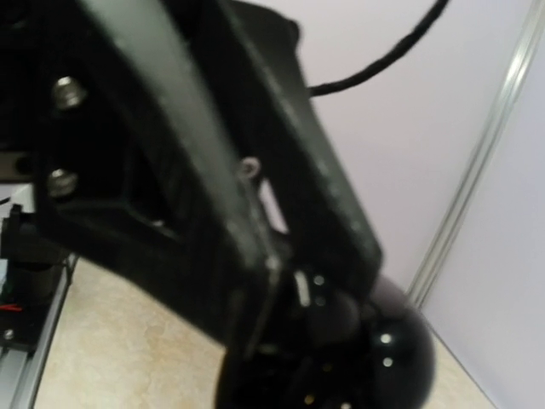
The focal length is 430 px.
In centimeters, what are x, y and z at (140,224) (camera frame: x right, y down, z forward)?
(-2.5, 0.4, 8.2)

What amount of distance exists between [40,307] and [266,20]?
55.4 cm

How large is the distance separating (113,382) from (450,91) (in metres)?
0.774

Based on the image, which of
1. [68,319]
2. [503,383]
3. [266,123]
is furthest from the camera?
[503,383]

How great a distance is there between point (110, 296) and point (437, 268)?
0.698 m

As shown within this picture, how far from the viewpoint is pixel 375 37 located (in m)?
0.735

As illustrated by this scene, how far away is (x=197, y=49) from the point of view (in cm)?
9.7

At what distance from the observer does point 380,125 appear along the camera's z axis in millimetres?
805

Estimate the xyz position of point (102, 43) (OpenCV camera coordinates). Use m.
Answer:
(-0.028, -0.027, 0.067)

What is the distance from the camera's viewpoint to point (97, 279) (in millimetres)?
653

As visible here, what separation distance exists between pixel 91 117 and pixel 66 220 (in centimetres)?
2.3

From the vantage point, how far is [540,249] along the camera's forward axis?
0.702m

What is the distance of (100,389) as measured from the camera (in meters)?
0.454

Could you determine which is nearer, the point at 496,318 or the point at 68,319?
the point at 68,319

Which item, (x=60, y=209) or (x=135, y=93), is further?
(x=60, y=209)

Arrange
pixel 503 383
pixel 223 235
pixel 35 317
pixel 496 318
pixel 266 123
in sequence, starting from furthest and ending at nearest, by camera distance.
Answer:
pixel 496 318
pixel 503 383
pixel 35 317
pixel 266 123
pixel 223 235

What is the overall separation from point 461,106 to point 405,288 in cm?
42.8

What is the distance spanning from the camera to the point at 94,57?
0.070 metres

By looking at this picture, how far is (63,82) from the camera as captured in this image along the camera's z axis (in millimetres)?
81

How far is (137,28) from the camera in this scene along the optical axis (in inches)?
2.74

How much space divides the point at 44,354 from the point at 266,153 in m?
0.517

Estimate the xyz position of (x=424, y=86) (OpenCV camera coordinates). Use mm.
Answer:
(301, -228, 795)

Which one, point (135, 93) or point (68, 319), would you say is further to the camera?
point (68, 319)
